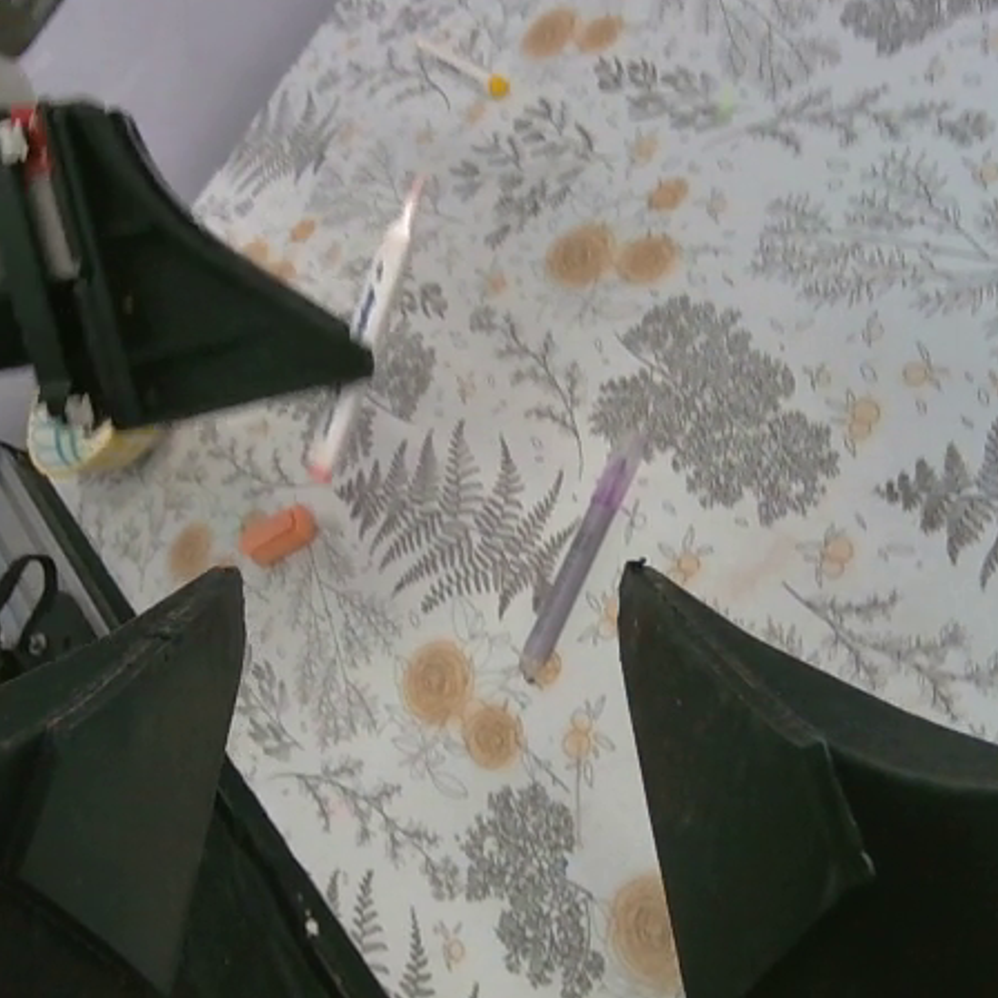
**Question:** The arm must reach the grey-purple pen @ (624,464), starting from the whitish pen @ (386,270); which direction across the image is that, right or left? Format: JSON
**Answer:** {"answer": "right"}

**Question:** If the whitish pen @ (386,270) were pushed directly away from the grey-purple pen @ (624,464), would it move to the right or left in the image? Format: JSON
**Answer:** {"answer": "left"}

